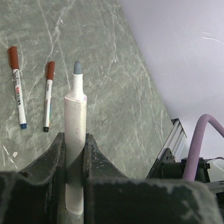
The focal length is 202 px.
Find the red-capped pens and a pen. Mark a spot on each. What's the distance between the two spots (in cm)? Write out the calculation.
Red-capped pens: at (18, 93), depth ≈ 32.7 cm
Pen: at (75, 116), depth ≈ 10.9 cm
Difference in the image plane ≈ 11.1 cm
Depth difference = 32.7 - 10.9 = 21.8 cm
Distance = sqrt(difference in the image plane^2 + depth difference^2) = sqrt(11.1^2 + 21.8^2) = 24.5 cm
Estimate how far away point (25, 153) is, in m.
0.318
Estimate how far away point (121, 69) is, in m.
0.600
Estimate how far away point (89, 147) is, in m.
0.111
